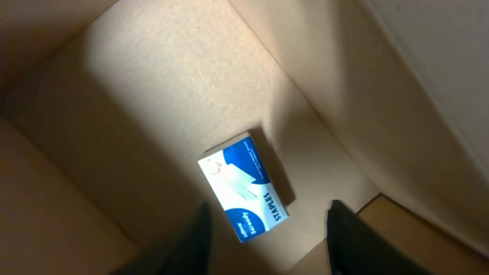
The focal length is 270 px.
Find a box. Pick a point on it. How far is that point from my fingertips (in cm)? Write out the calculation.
Where the fingertips would meet: pixel (266, 222), depth ≈ 9.5 cm
Box: pixel (231, 164), depth ≈ 14.1 cm
Forward = object depth - fingertip depth = 14.1 - 9.5 = 4.6 cm
Right of the fingertips ≈ -1.8 cm
Down from the fingertips ≈ -1.3 cm
Total distance = sqrt(forward^2 + right^2 + down^2) = sqrt(4.6^2 + (-1.8)^2 + (-1.3)^2) = 5.1 cm
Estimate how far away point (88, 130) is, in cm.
14.6
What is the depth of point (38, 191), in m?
0.128
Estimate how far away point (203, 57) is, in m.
0.151
